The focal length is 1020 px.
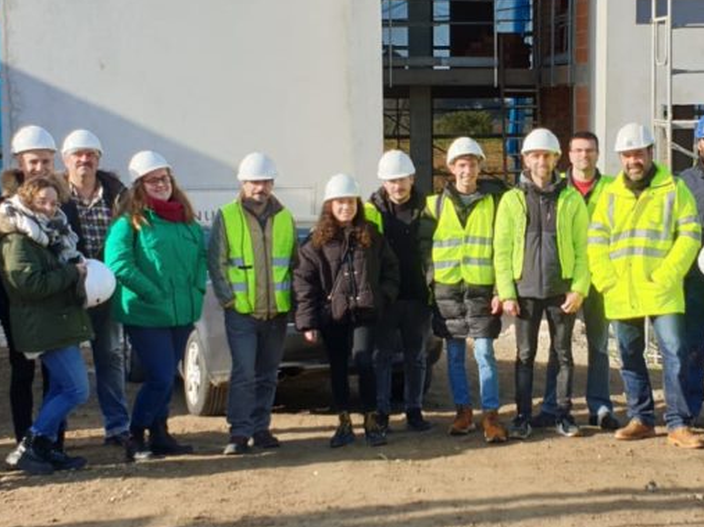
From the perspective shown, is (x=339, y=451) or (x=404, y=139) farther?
(x=404, y=139)

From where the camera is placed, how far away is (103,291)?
18.8 ft

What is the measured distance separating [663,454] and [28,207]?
12.4 feet

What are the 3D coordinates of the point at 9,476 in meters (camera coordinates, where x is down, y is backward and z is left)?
(1.17, -6.04, 1.87)

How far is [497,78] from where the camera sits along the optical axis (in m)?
14.8

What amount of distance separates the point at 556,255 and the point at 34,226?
114 inches

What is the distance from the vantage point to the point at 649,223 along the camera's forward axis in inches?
227

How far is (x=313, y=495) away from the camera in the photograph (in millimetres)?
5403

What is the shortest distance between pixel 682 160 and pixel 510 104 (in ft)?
28.5

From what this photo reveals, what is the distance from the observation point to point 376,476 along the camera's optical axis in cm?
567

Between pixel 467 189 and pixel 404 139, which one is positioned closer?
pixel 467 189

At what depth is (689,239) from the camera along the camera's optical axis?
570 centimetres

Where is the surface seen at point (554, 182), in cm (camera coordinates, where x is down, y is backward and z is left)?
(-50, -613, -124)

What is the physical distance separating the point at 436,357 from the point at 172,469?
2123 millimetres

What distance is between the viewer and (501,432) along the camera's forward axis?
6.18 meters

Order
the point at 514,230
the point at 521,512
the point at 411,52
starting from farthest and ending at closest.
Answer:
the point at 411,52 → the point at 514,230 → the point at 521,512

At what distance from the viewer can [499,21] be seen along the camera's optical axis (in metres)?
18.0

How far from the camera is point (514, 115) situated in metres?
20.6

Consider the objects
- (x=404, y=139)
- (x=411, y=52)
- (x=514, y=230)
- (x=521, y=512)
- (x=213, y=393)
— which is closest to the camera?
(x=521, y=512)

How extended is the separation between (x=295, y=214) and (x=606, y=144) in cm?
385

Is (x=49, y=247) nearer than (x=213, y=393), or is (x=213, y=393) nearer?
(x=49, y=247)

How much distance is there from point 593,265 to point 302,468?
2.05 metres

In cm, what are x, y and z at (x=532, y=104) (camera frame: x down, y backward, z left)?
(-291, -1832, -330)
